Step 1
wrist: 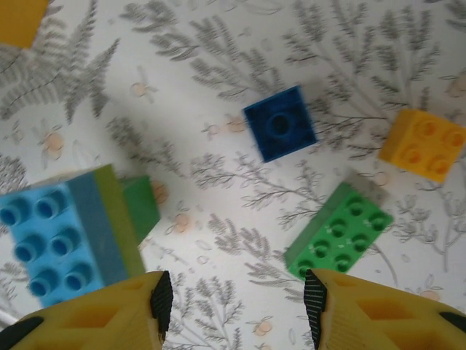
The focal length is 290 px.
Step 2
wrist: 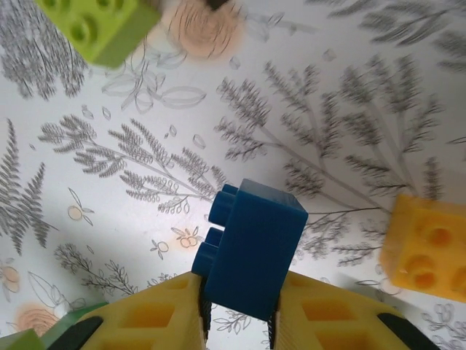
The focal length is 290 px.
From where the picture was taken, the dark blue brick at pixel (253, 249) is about 7.5 centimeters away.
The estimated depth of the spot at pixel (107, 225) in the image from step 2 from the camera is 14.9 centimeters.
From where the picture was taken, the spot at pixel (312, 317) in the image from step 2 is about 7.1 centimeters away.
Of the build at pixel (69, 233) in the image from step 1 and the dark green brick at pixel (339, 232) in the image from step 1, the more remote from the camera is the dark green brick.
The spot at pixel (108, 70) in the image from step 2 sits 13.0 centimeters from the camera.
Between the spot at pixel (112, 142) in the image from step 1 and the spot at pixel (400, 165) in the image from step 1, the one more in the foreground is the spot at pixel (400, 165) in the image from step 1.
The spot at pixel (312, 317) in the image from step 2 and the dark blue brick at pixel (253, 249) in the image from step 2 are 2.2 centimeters apart.
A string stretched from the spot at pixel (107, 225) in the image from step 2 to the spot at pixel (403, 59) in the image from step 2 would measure 15.4 centimeters.
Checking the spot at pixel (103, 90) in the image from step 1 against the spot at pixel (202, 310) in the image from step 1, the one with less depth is the spot at pixel (103, 90) in the image from step 1.
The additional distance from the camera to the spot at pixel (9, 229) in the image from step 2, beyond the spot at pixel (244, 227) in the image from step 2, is 8.9 centimeters.
